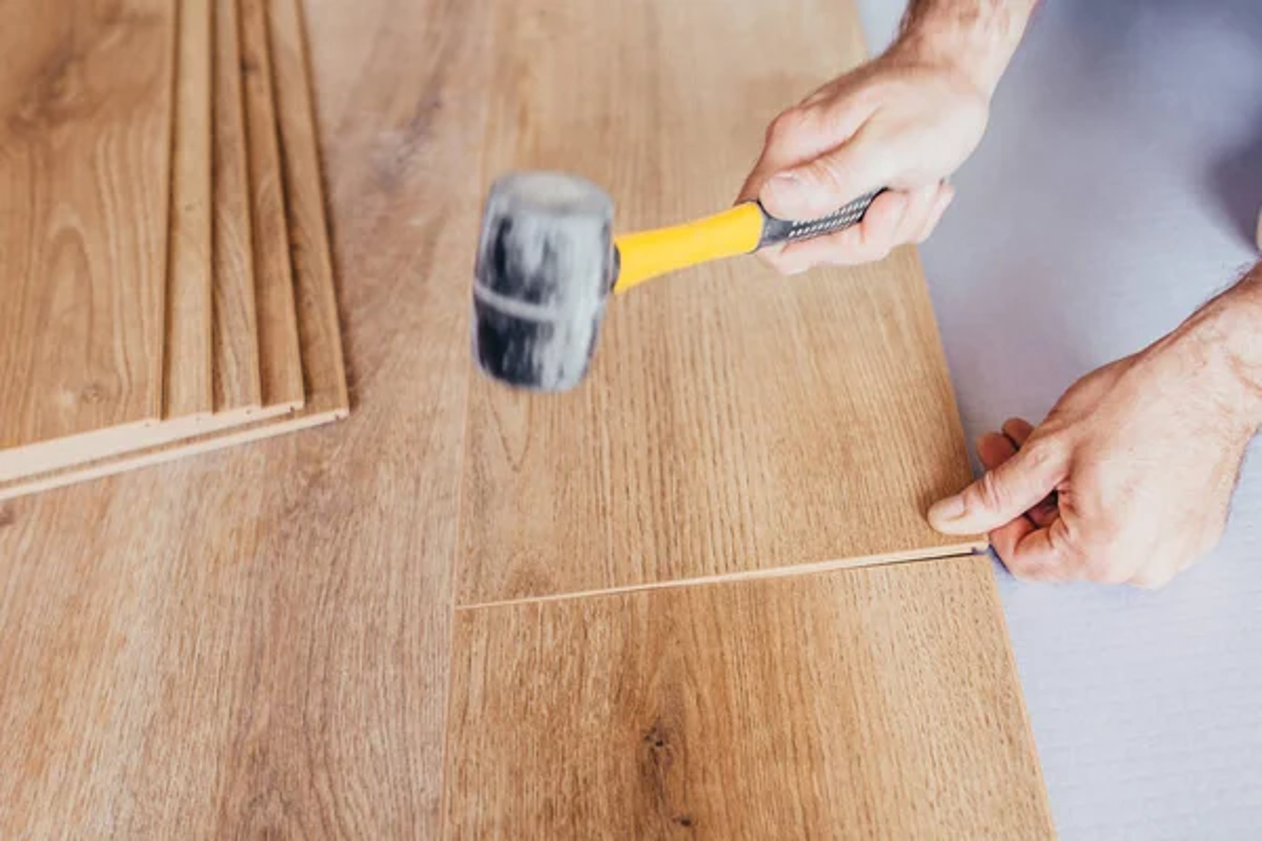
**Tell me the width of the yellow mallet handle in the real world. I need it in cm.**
2.4

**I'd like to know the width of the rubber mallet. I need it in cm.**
10.6

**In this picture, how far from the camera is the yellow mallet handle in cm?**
70.5

